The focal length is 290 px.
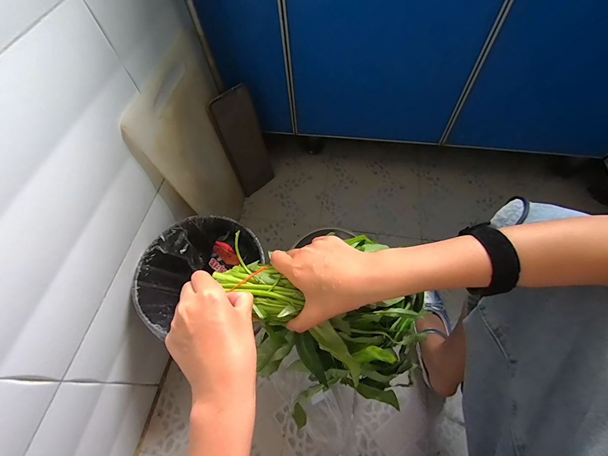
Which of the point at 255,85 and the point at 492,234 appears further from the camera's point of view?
the point at 255,85

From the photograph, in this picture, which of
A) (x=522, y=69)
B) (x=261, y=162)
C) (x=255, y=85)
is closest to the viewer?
(x=522, y=69)

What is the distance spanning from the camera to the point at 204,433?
0.221 m

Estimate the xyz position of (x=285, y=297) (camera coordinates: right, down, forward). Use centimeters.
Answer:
(-2.0, 7.8, 32.1)

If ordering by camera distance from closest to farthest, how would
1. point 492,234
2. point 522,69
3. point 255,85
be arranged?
point 492,234 < point 522,69 < point 255,85

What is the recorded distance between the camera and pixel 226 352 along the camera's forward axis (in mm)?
243

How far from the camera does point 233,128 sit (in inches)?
29.97

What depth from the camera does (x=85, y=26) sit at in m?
0.401

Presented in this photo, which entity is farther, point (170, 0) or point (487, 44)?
point (487, 44)

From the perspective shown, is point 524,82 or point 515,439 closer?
point 515,439

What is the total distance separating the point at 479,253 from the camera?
0.836ft

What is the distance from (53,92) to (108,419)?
0.564 metres

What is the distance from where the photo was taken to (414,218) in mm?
895

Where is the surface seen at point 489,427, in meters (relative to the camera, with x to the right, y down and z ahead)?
(0.246, 0.265, 0.384)

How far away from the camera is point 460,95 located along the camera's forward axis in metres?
0.749

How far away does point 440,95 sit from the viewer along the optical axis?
77.0cm

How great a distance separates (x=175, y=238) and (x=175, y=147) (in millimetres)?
188

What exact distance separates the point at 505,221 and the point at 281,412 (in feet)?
1.939

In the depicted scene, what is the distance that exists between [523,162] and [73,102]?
1.182 metres

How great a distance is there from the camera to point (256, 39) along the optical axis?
681 millimetres

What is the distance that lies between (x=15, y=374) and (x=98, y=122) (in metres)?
0.357

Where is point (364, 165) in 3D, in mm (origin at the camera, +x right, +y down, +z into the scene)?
(214, -221, 1017)

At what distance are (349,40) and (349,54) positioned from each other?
0.038 metres
